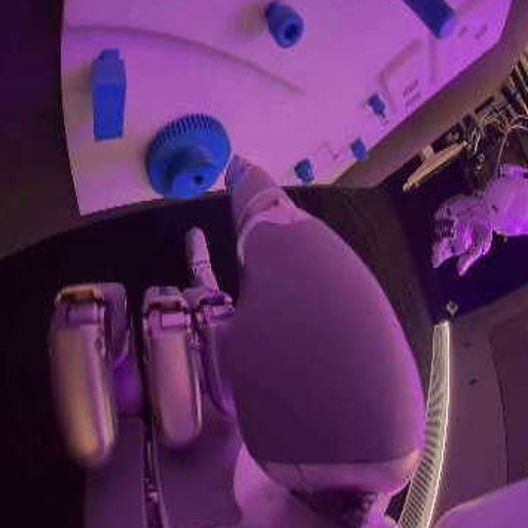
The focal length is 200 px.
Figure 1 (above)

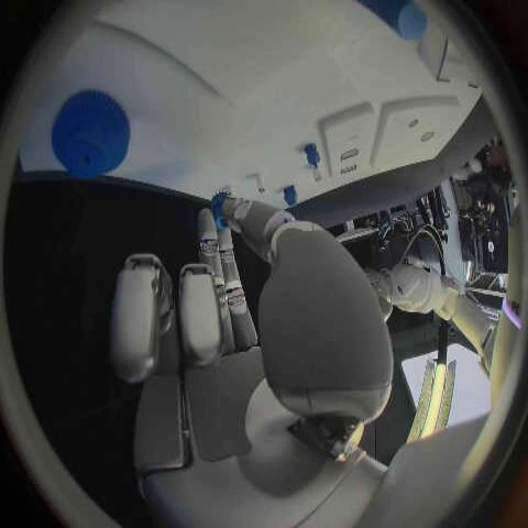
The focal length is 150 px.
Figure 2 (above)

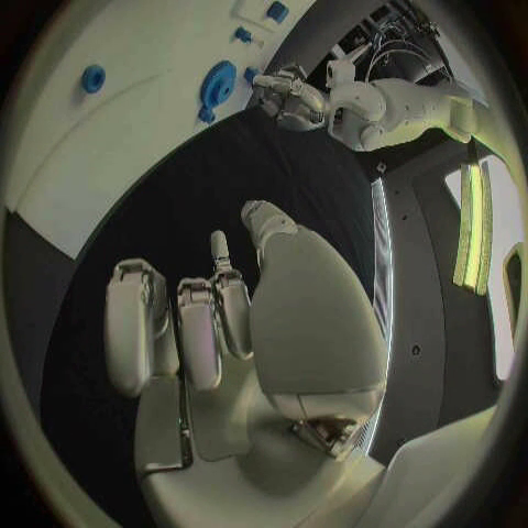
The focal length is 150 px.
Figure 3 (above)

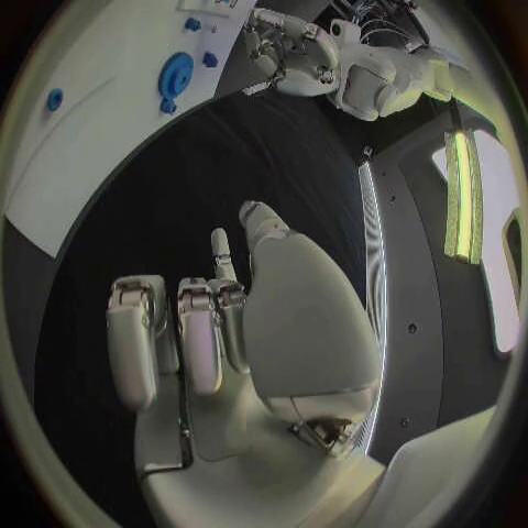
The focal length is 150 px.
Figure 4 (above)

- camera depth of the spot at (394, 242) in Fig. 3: 139.8 cm
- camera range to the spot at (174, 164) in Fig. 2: 11.7 cm
